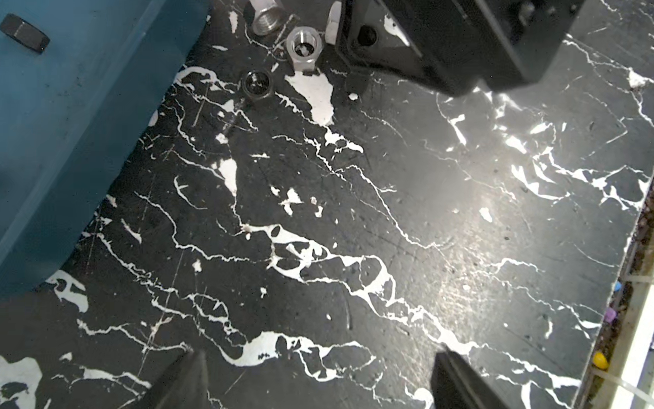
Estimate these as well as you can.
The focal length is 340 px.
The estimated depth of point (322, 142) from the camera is 21.8 cm.
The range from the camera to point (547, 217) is 21.9 cm.
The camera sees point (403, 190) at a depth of 21.7 cm.
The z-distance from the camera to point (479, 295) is 21.3 cm.
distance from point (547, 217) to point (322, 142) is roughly 15.0 cm
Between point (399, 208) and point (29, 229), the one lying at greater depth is point (399, 208).
